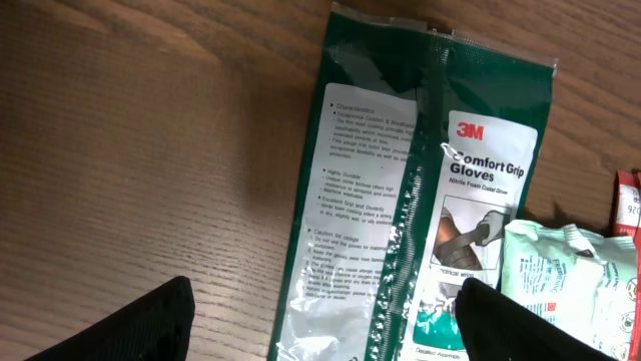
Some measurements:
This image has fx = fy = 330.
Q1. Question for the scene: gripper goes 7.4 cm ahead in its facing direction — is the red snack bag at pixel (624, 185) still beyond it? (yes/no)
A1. yes

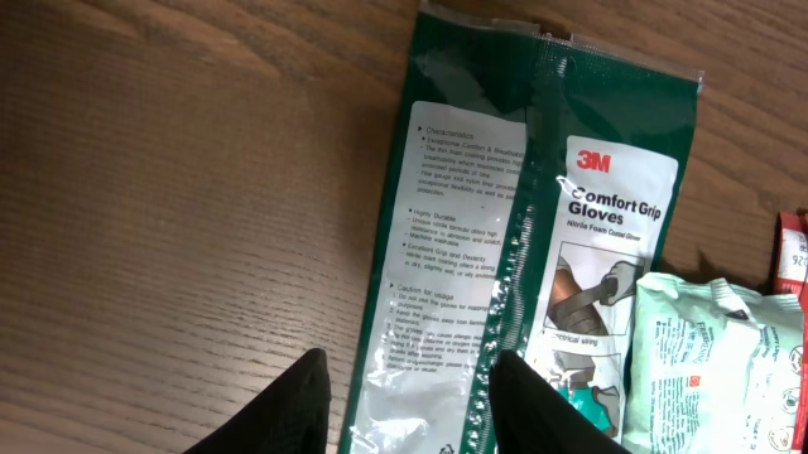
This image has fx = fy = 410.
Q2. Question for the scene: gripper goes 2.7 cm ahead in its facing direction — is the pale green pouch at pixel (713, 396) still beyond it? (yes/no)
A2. yes

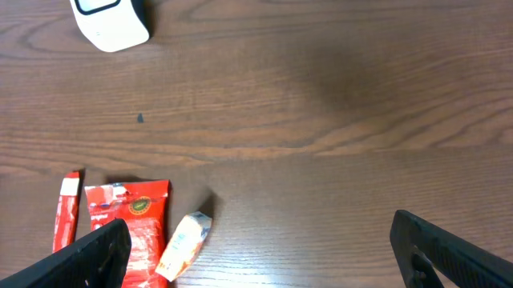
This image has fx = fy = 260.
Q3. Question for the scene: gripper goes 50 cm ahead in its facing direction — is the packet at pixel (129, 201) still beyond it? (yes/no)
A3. no

